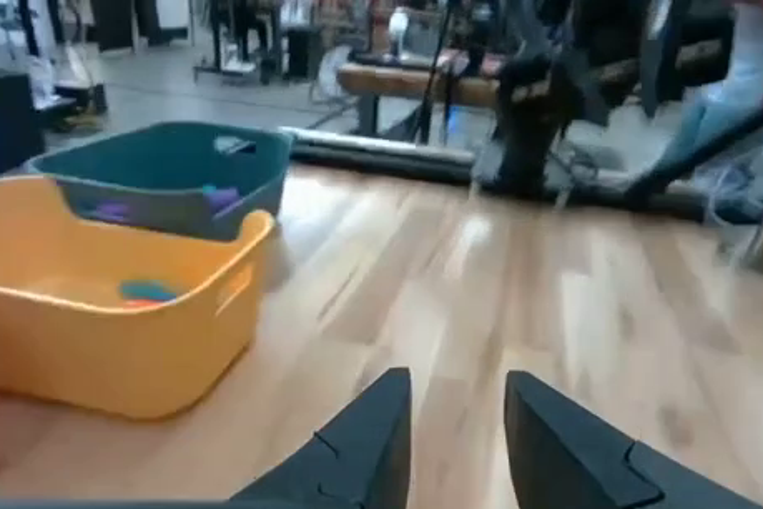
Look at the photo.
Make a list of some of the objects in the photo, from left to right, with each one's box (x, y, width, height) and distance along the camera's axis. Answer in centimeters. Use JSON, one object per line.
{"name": "teal object", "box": [27, 121, 266, 120], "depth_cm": 56.3}
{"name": "purple object", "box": [91, 203, 39, 20], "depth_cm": 38.0}
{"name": "teal object", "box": [120, 279, 58, 24], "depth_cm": 38.6}
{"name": "black computer tower", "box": [284, 27, 40, 53], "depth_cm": 480.2}

